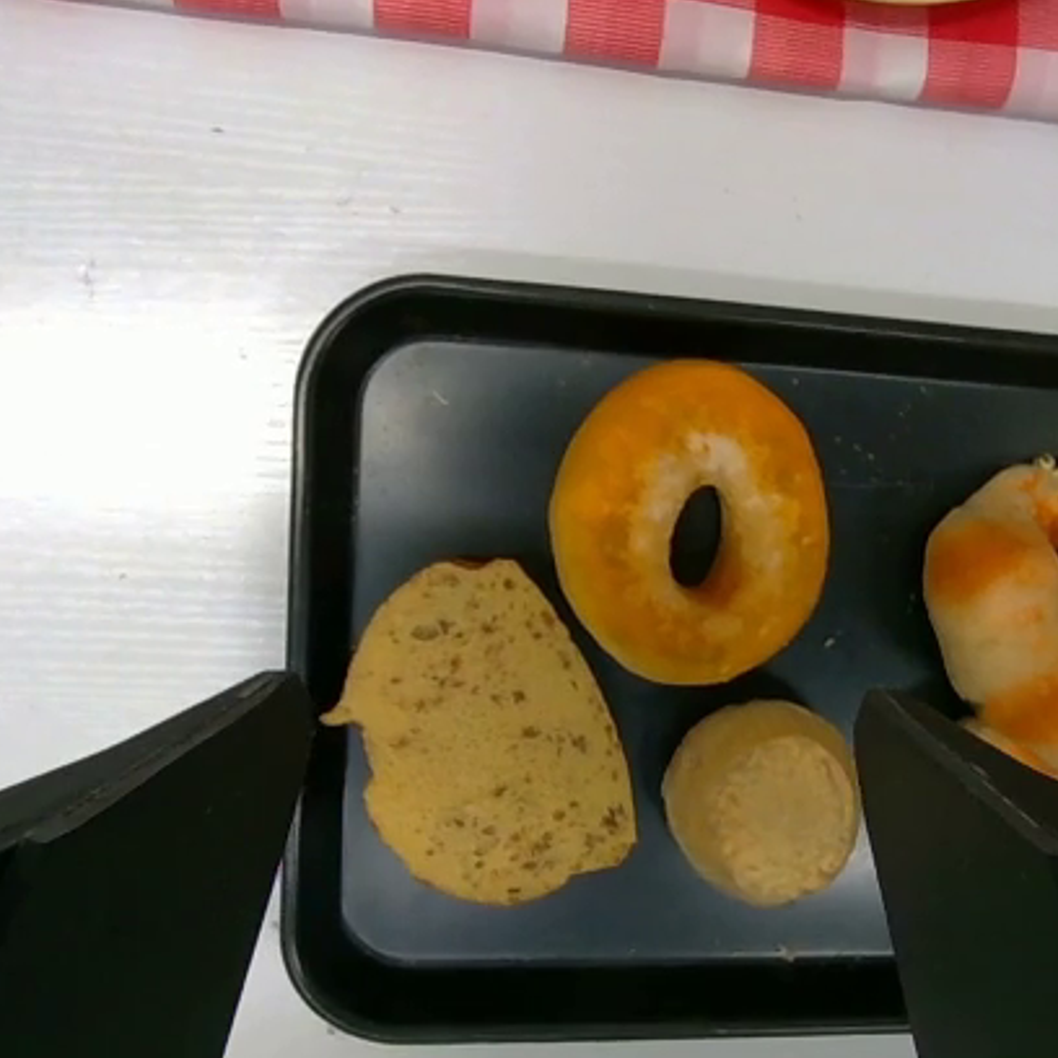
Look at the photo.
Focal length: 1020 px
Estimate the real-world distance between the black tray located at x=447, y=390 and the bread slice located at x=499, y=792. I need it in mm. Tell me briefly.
About 127 mm apart.
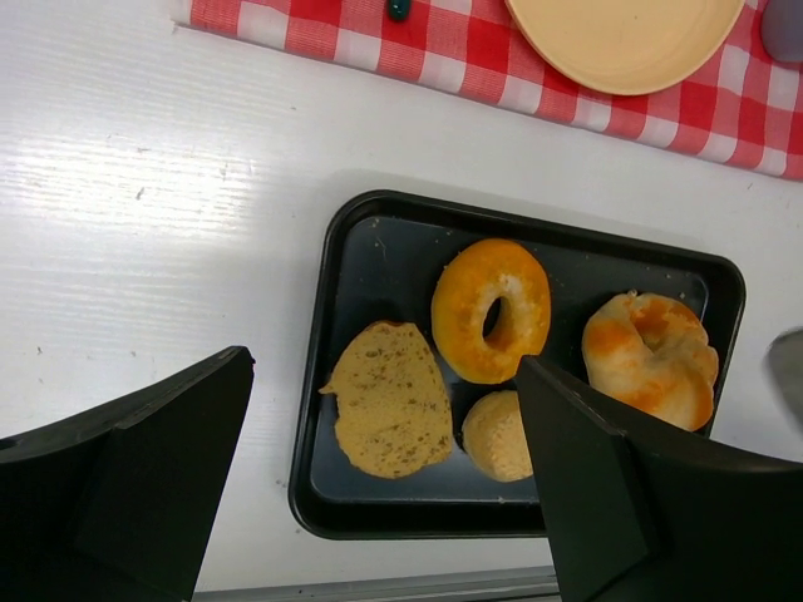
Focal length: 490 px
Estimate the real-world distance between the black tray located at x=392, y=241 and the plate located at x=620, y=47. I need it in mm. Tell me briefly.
About 211 mm apart.
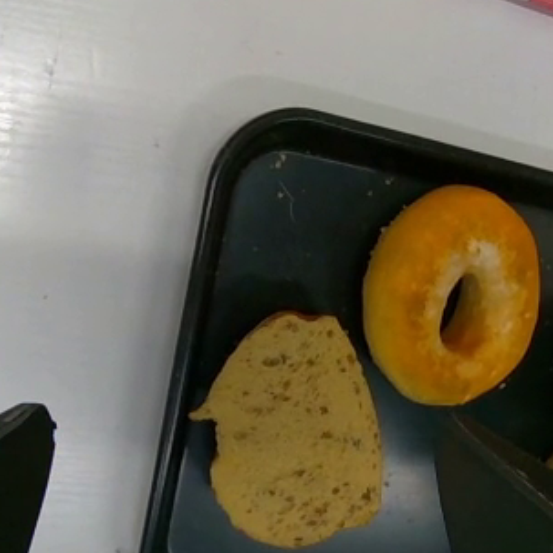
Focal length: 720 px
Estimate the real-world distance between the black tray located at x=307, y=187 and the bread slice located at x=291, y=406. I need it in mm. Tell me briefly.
About 97 mm apart.
